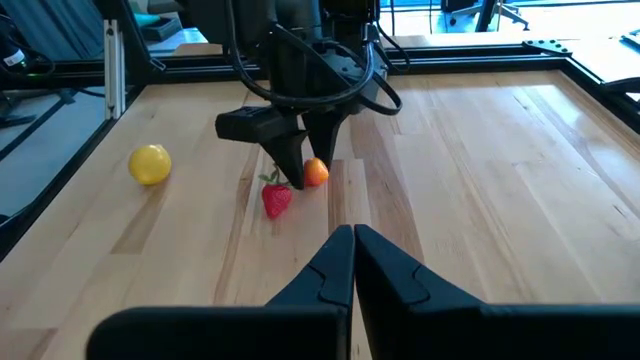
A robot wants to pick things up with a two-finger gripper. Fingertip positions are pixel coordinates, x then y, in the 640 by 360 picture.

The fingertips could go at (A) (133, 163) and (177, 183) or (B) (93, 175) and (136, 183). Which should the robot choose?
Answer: A

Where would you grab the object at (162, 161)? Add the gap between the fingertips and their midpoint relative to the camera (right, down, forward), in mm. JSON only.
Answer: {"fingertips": [[132, 186], [179, 164]], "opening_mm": 57, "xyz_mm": [-199, -5, 377]}

